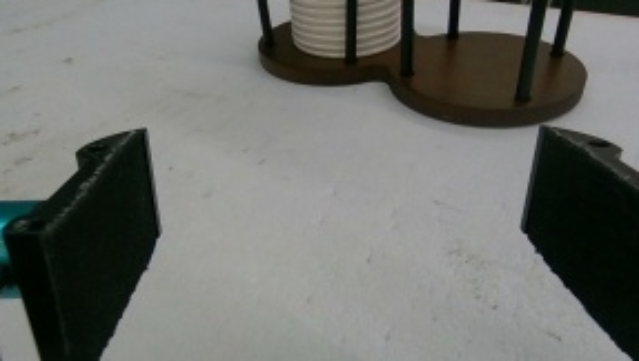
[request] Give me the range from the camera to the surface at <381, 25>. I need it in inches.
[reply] About 11.6 in.
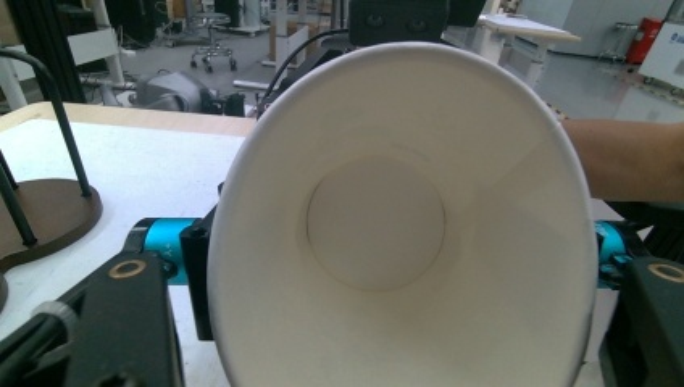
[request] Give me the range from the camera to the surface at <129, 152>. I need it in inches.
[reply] About 15.6 in.
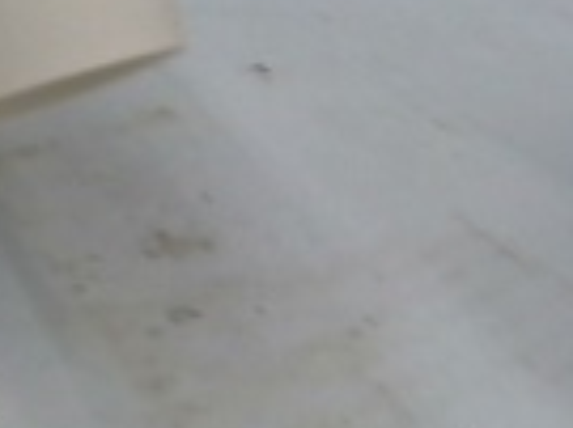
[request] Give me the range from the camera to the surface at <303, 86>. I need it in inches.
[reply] About 14.0 in.
